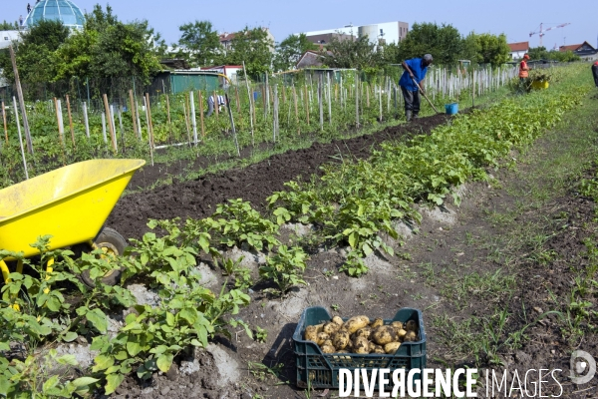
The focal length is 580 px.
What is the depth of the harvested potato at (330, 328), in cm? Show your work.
Edge pixels: (325, 323), (337, 331)
Physical span ~ 8.8 cm
Span in the image = sqrt((337 - 325)**2 + (331 - 323)**2) = 14 px
Distance = focal length * physical span / span in the image = 580 * 8.8 / 14 = 364.6 cm
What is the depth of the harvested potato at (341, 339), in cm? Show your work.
Edge pixels: (341, 330), (341, 350)
Physical span ~ 11.5 cm
Span in the image = 350 - 330 = 20 px
Distance = focal length * physical span / span in the image = 580 * 11.5 / 20 = 333.5 cm
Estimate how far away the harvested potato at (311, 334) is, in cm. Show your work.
Edge pixels: (313, 325), (314, 343)
Physical span ~ 10.5 cm
Span in the image = sqrt((314 - 313)**2 + (343 - 325)**2) = 18 px
Distance = focal length * physical span / span in the image = 580 * 10.5 / 18 = 338.3 cm
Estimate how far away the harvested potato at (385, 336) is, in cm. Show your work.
Edge pixels: (371, 335), (396, 335)
Physical span ~ 14.6 cm
Span in the image = 396 - 371 = 25 px
Distance = focal length * physical span / span in the image = 580 * 14.6 / 25 = 338.7 cm
